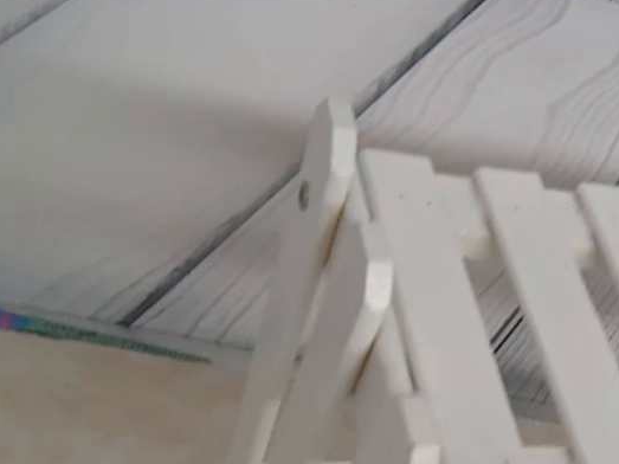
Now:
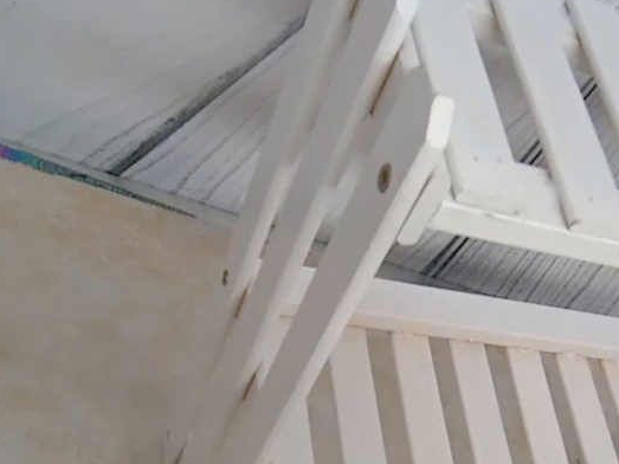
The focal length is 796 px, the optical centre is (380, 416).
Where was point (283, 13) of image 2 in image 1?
[281, 158]
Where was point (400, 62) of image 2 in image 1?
[378, 344]
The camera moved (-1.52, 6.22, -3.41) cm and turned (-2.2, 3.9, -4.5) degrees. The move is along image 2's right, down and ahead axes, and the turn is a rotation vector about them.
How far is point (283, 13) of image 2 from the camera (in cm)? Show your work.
Match in image 1: (281, 158)
Lens distortion: small, but non-square pixels can throw off triangulation
Depth ≈ 43.7 cm
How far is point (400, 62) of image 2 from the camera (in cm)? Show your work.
Match in image 1: (378, 344)
Lens distortion: small, but non-square pixels can throw off triangulation
Depth ≈ 19.8 cm
